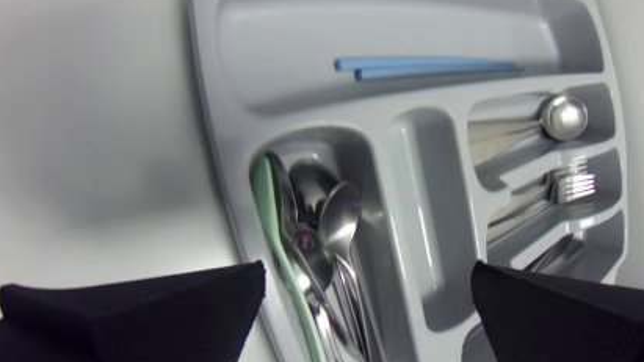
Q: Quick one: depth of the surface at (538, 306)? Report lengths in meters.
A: 0.068 m
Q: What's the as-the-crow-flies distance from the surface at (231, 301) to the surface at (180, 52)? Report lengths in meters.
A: 0.129 m
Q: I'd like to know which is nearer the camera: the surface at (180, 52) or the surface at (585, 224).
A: the surface at (180, 52)
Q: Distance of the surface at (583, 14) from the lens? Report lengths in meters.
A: 0.253 m
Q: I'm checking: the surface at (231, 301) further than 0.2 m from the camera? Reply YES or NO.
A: NO
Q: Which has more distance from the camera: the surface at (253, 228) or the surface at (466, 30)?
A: the surface at (466, 30)
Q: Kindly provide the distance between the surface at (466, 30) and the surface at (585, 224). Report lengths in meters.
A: 0.203 m
